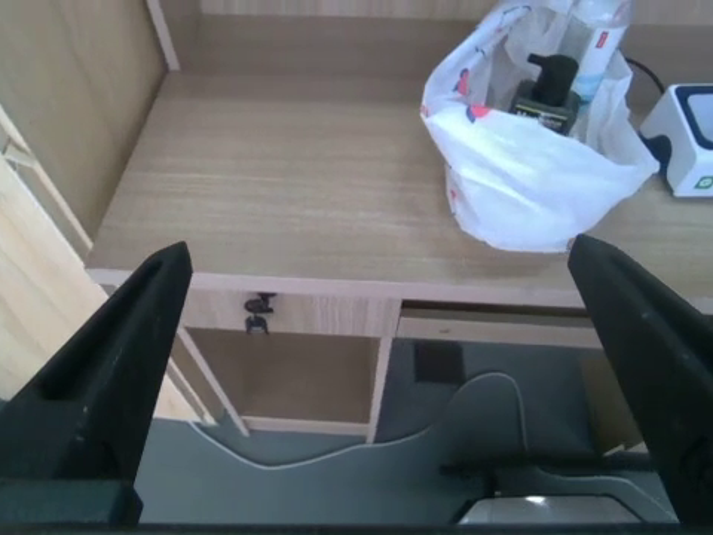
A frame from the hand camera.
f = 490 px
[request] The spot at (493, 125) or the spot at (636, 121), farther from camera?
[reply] The spot at (636, 121).
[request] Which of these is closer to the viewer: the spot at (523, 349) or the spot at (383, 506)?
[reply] The spot at (383, 506).
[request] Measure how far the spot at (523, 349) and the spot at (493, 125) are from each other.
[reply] 902 millimetres.
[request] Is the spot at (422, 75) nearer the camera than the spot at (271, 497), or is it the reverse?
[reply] The spot at (422, 75).
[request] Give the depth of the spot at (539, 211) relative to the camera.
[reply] 456 millimetres.
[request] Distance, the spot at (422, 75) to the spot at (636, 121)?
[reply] 270 millimetres.
